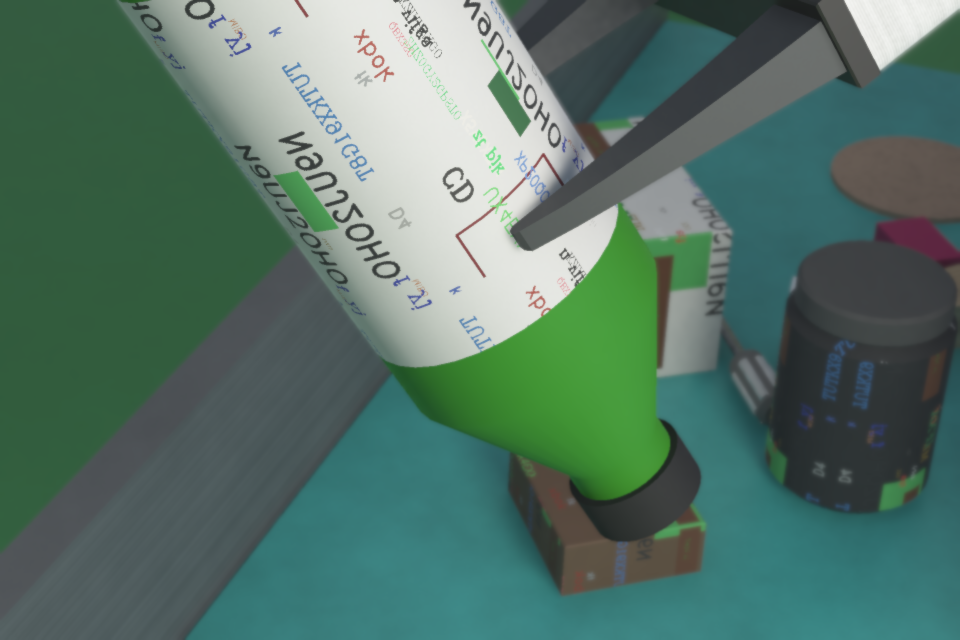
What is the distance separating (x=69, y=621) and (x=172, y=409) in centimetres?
10.1

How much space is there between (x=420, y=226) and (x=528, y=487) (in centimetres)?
48.1

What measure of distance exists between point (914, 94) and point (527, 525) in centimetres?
54.2

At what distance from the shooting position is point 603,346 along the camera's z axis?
0.416 meters

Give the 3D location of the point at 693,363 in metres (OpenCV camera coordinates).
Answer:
(0.110, 0.022, 0.982)

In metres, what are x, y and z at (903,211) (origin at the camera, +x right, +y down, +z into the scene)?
(0.252, -0.064, 1.130)

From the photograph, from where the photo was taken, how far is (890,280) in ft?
2.819

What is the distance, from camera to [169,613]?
790 mm

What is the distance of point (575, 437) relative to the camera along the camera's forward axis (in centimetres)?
43.3

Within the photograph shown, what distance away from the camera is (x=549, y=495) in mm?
850

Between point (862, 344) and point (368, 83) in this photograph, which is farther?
point (862, 344)

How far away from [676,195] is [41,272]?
1548 millimetres

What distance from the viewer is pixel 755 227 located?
3.662 feet

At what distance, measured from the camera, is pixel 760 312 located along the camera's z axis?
1.038 m

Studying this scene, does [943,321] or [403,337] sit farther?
[943,321]

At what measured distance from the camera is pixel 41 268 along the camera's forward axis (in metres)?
2.386

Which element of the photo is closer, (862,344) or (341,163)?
(341,163)
